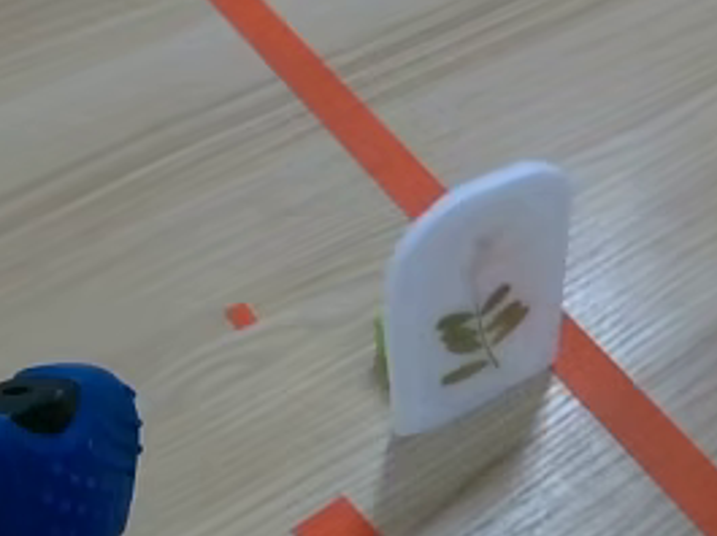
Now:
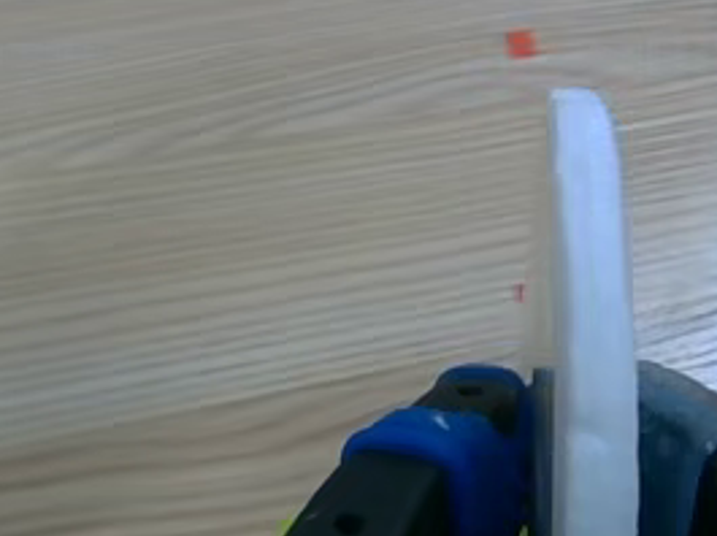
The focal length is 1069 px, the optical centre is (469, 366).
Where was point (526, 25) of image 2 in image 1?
[240, 297]
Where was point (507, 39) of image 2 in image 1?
[228, 315]
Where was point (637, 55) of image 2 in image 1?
[335, 296]
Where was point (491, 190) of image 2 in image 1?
[251, 453]
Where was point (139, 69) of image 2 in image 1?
out of view
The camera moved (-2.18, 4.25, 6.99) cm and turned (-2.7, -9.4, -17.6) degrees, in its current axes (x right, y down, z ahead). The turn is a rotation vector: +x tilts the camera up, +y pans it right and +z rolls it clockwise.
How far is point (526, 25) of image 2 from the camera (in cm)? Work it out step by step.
In image 1: (240, 297)
Lens distortion: small
Without the rotation = (240, 297) rotated by (2.7, 9.4, 17.6) degrees = (454, 210)
Parallax in y = 210 − 25 = 185 px
Pixels from centre = 210 − 366 = -156 px
Depth = (focal length × move down − pixels from centre × move ahead) / parallax = (1069 × 4.25 − (-156) × 6.99) / 185 = (4543.25 − (-1090.44)) / 185 = 5633.69 / 185 = 30.5 cm
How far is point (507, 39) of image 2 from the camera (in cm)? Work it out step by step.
In image 1: (228, 315)
Lens distortion: small
Without the rotation = (228, 315) rotated by (2.7, 9.4, 17.6) degrees = (438, 224)
Parallax in y = 224 − 39 = 185 px
Pixels from centre = 224 − 366 = -142 px
Depth = (focal length × move down − pixels from centre × move ahead) / parallax = (1069 × 4.25 − (-142) × 6.99) / 185 = (4543.25 − (-992.58)) / 185 = 5535.83 / 185 = 29.9 cm
